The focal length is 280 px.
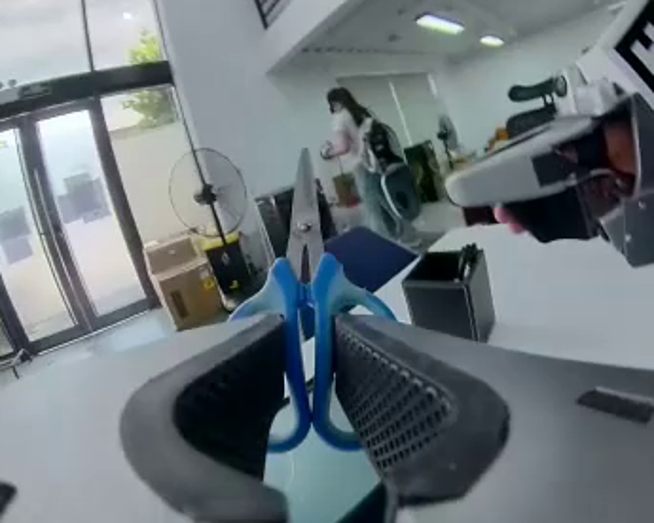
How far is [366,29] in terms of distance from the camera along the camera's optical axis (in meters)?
3.20

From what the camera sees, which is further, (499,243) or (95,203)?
(95,203)

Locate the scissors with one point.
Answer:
(308, 304)

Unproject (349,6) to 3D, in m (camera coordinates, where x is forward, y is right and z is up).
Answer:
(2.157, 0.284, 2.558)

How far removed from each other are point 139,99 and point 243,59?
4.961 ft

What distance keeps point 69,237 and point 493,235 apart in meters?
3.67

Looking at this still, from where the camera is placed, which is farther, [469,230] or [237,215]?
[237,215]

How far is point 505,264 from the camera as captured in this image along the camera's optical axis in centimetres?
55.7

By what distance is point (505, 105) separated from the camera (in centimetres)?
547.6

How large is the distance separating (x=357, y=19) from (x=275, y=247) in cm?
310.6

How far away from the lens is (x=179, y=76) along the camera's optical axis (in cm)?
267.7

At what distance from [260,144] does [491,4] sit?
4.47m

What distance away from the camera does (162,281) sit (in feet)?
7.88

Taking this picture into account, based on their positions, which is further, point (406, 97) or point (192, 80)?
point (406, 97)

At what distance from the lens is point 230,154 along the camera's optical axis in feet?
10.66

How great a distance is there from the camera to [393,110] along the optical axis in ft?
17.14

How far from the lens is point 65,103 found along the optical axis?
210.9cm

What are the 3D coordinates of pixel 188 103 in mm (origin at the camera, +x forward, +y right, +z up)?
(2812, -1675, 1817)
